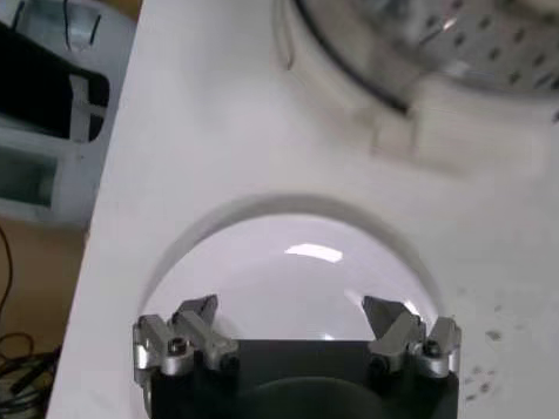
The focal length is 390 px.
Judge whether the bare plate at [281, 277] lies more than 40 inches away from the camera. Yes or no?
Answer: No.
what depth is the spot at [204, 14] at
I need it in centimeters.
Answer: 42.7 centimeters.
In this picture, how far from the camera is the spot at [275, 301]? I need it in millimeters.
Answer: 399 millimeters.
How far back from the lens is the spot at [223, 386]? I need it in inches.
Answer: 5.4 inches.
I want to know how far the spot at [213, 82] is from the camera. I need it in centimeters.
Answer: 42.1 centimeters.
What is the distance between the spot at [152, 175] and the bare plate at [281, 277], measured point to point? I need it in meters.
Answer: 0.175 meters.
